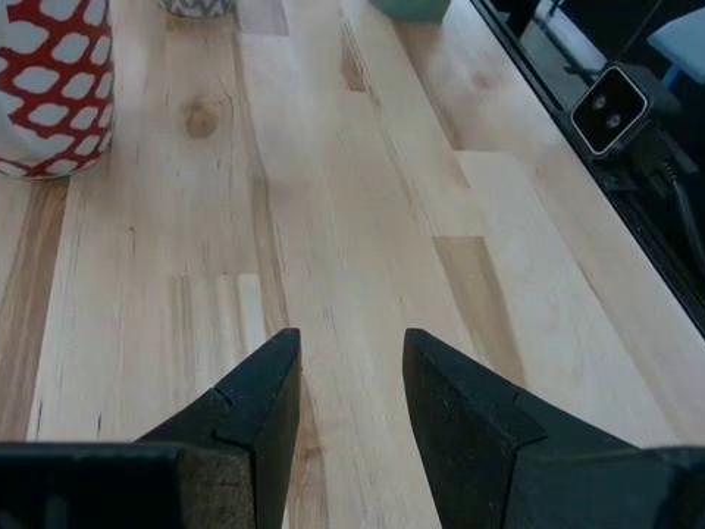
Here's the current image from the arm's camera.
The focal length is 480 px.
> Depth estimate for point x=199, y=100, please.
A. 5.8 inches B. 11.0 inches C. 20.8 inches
B
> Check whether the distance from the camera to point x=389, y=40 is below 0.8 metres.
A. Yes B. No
A
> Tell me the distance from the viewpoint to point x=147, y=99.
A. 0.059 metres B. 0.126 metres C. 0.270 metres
C
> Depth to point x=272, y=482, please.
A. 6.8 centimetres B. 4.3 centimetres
A
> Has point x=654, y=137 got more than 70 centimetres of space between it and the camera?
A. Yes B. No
B
